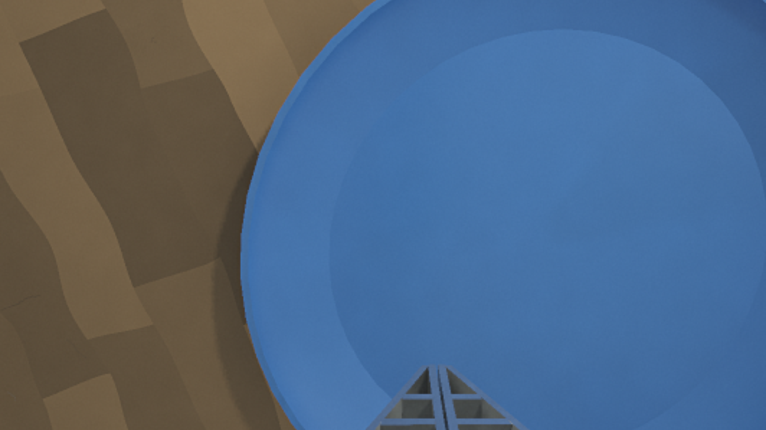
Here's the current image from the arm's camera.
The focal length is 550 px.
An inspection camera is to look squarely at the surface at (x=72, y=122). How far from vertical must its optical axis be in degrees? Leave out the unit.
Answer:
0
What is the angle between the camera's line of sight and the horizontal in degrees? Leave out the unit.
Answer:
75
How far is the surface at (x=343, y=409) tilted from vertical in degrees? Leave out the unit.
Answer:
61
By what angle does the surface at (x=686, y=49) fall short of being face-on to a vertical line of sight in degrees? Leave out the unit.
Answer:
24
